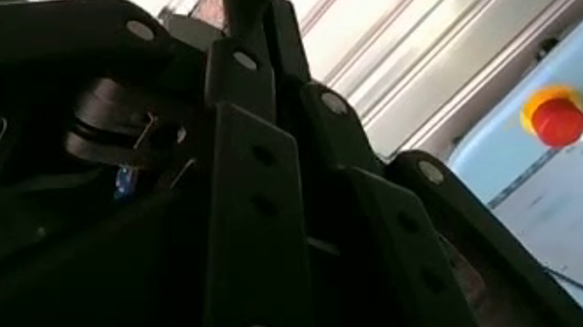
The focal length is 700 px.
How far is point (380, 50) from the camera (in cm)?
45.8
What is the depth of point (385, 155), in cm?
50.2
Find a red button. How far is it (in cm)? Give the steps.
Position in the image: (557, 120)
Opposite edges: (540, 105), (576, 141)
Apparent size = sqrt((576 - 540)^2 + (141 - 105)^2) = 51 px
Physical size ≈ 3.0 cm
Distance from the camera = focal length * physical size / apparent size = 700 * 3.0 / 51 = 41.2 cm
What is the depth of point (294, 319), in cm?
7.3
